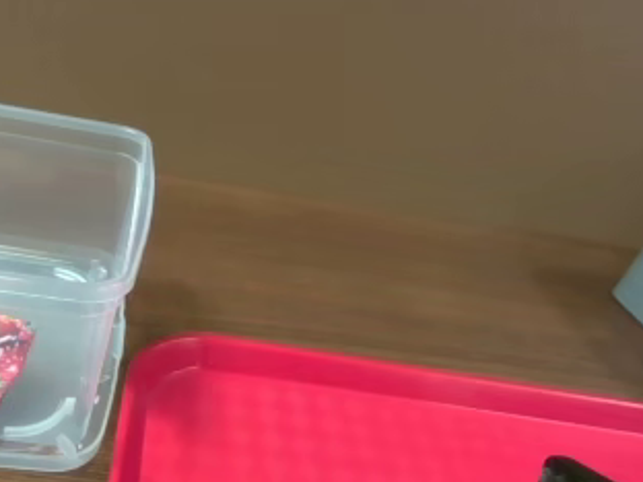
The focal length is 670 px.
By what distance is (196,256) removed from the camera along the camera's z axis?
49.0 centimetres

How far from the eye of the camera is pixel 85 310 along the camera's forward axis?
0.800 ft

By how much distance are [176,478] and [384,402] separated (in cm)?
14.2

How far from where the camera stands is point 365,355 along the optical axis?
442 millimetres

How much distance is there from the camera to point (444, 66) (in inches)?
24.12

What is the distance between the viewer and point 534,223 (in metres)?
0.711

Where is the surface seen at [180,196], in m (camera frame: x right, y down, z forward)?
(-0.123, -0.038, 0.569)

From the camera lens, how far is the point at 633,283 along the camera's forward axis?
609 millimetres

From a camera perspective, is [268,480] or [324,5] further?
[324,5]

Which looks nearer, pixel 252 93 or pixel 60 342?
pixel 60 342

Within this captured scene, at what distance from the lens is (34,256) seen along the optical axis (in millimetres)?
421

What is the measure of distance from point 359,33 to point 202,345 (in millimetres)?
328

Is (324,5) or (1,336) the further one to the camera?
(324,5)

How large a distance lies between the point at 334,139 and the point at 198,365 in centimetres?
31.0

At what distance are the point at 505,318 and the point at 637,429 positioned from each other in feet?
0.401

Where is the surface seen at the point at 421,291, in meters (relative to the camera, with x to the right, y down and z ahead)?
(0.075, 0.040, 0.541)

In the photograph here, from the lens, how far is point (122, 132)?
1.267ft

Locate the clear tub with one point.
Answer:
[130,211]
